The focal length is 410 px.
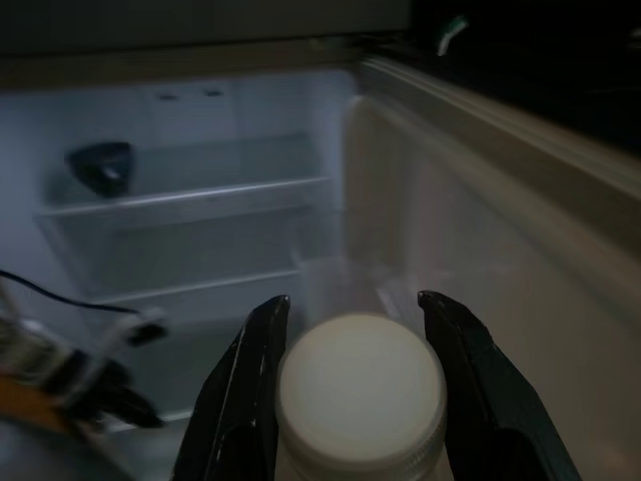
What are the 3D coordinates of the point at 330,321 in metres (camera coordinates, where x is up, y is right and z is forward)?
(-0.019, 0.002, 0.090)

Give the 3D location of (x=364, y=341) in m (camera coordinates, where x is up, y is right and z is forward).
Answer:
(-0.022, 0.009, 0.085)

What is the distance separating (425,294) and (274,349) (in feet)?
0.126

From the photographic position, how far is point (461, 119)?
221mm

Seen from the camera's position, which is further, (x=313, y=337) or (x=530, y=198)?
(x=530, y=198)

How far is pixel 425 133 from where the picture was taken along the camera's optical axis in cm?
26.7

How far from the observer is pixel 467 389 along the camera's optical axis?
0.238 ft

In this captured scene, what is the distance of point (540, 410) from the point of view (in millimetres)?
65

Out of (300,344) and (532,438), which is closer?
(532,438)

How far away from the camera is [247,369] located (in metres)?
0.075

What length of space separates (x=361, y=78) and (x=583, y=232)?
0.953ft

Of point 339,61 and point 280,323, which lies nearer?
point 280,323

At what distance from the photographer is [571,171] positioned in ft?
0.488

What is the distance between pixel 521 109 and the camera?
0.605ft

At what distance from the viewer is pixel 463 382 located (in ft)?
0.244

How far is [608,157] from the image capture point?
137mm

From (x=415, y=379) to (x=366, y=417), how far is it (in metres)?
0.012

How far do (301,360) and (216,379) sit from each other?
0.67 inches

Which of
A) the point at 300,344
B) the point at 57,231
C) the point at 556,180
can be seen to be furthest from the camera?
the point at 57,231

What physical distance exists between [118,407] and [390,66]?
0.477 metres

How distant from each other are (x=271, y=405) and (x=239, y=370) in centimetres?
1.0

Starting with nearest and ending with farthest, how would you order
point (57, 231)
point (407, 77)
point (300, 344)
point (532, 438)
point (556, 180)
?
point (532, 438) < point (300, 344) < point (556, 180) < point (407, 77) < point (57, 231)

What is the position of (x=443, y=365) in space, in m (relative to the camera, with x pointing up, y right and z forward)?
(-0.027, 0.025, 0.084)
